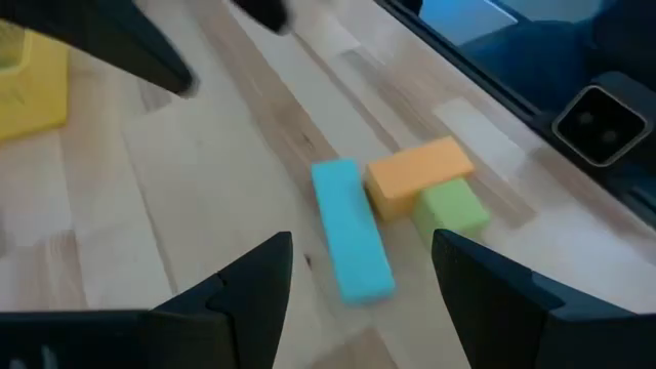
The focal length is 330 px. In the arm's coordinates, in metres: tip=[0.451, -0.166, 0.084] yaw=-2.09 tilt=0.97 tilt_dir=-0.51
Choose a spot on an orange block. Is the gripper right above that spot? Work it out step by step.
Orange block: at (424, 165)
Going straight down, the gripper lands at: (354, 317)
Error right in the picture ≈ 0.044 m
Error up in the picture ≈ 0.080 m
Picture right, in the arm's axes = (cos(yaw), sin(yaw)) = (cos(-2.09), sin(-2.09)) = (-0.496, -0.868)
Picture up, in the arm's axes = (-sin(yaw), cos(yaw)) = (0.868, -0.496)
Move = error right × picture right + error up × picture up = 0.044 × (-0.496, -0.868) + 0.080 × (0.868, -0.496) = (0.048, -0.078) m
New position = tip + move = (0.451, -0.166) + (0.048, -0.078) = (0.499, -0.244) m
Distance to move = √(0.048² + (-0.078)²) = 0.092 m
Lined up (within 0.02 m)? 0.092 ≥ 0.02, so no
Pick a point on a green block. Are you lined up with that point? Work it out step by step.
Green block: at (449, 209)
Going straight down, the gripper lands at: (354, 317)
Error right in the picture ≈ 0.054 m
Error up in the picture ≈ 0.049 m
Picture right, in the arm's axes = (cos(yaw), sin(yaw)) = (cos(-2.09), sin(-2.09)) = (-0.496, -0.868)
Picture up, in the arm's axes = (-sin(yaw), cos(yaw)) = (0.868, -0.496)
Move = error right × picture right + error up × picture up = 0.054 × (-0.496, -0.868) + 0.049 × (0.868, -0.496) = (0.016, -0.071) m
New position = tip + move = (0.451, -0.166) + (0.016, -0.071) = (0.467, -0.237) m
Distance to move = √(0.016² + (-0.071)²) = 0.073 m
Lined up (within 0.02 m)? 0.073 ≥ 0.02, so no
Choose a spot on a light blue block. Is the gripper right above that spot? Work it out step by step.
Light blue block: at (363, 272)
Going straight down, the gripper lands at: (354, 317)
Error right in the picture ≈ 0.005 m
Error up in the picture ≈ 0.020 m
Picture right, in the arm's axes = (cos(yaw), sin(yaw)) = (cos(-2.09), sin(-2.09)) = (-0.496, -0.868)
Picture up, in the arm's axes = (-sin(yaw), cos(yaw)) = (0.868, -0.496)
Move = error right × picture right + error up × picture up = 0.005 × (-0.496, -0.868) + 0.020 × (0.868, -0.496) = (0.015, -0.014) m
New position = tip + move = (0.451, -0.166) + (0.015, -0.014) = (0.466, -0.180) m
Distance to move = √(0.015² + (-0.014)²) = 0.021 m
Lined up (within 0.02 m)? 0.021 ≥ 0.02, so no
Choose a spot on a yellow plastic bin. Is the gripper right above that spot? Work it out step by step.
Yellow plastic bin: at (33, 54)
Going straight down, the gripper lands at: (354, 317)
Error right in the picture ≈ -0.215 m
Error up in the picture ≈ 0.158 m
Picture right, in the arm's axes = (cos(yaw), sin(yaw)) = (cos(-2.09), sin(-2.09)) = (-0.496, -0.868)
Picture up, in the arm's axes = (-sin(yaw), cos(yaw)) = (0.868, -0.496)
Move = error right × picture right + error up × picture up = -0.215 × (-0.496, -0.868) + 0.158 × (0.868, -0.496) = (0.244, 0.108) m
New position = tip + move = (0.451, -0.166) + (0.244, 0.108) = (0.695, -0.058) m
Distance to move = √(0.244² + 0.108²) = 0.267 m
Lined up (within 0.02 m)? 0.267 ≥ 0.02, so no
